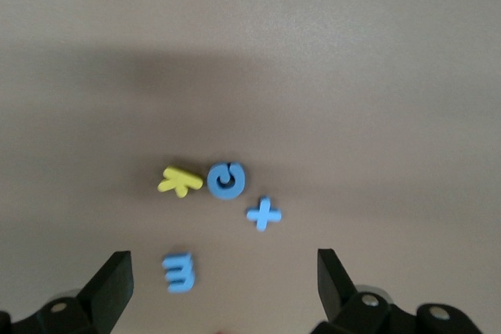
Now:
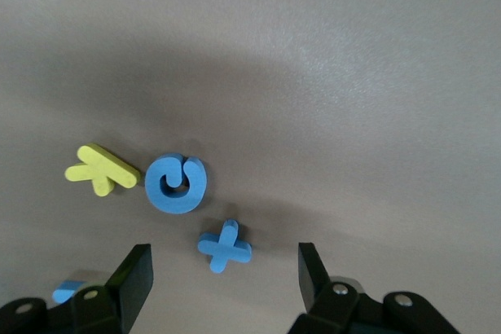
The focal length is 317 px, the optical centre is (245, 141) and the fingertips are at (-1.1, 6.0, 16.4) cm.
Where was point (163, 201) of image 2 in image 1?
[220, 193]
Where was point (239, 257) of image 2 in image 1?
[274, 218]
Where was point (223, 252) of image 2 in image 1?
[263, 217]
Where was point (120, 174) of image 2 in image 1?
[191, 181]
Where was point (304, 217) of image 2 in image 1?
[311, 184]
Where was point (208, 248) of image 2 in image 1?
[253, 216]
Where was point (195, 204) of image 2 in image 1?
[240, 191]
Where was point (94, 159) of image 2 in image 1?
[174, 175]
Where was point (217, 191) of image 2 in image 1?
[252, 179]
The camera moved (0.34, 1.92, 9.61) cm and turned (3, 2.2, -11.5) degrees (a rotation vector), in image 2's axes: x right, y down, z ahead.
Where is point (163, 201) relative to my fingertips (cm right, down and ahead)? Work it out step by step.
Same point in image 1: (220, 193)
Lens distortion: small
Without the rotation = (220, 193) rotated by (-3, -2.2, 11.5) degrees = (196, 203)
Shift in x = 196 - 163 = 33 px
Pixels from centre = 196 - 245 = -49 px
Depth = (focal length × move right - pixels from centre × move ahead) / shift = (317 × 0.34 - (-49) × 9.61) / 33 = (107.78 - (-470.89)) / 33 = 578.67 / 33 = 17.5 cm
Right of the camera = (x - centre x) × depth / focal length = (163 - 245) × 17.5 / 317 = -4.5 cm
Down from the camera = (y - centre y) × depth / focal length = (201 - 141) × 17.5 / 317 = 3.3 cm
Offset = (right, down, depth) - fingertips = (-4.5, 3.3, 17.5) - (-1.1, 6.0, 16.4) = (-3.4, -2.7, 1.1) cm
Between the fingers? no
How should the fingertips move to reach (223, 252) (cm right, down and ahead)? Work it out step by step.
Same point in image 1: (263, 217)
Lens distortion: small, but the point shifts too little to triangulate reliably
Depth by eye ≈ 17.2 cm
Right of the camera = (x - centre x) × depth / focal length = (223 - 245) × 17.2 / 317 = -1.2 cm
Down from the camera = (y - centre y) × depth / focal length = (252 - 141) × 17.2 / 317 = 6.0 cm
Offset = (right, down, depth) - fingertips = (-1.2, 6.0, 17.2) - (-1.1, 6.0, 16.4) = (-0.1, 0.0, 0.8) cm
Between the fingers? maybe
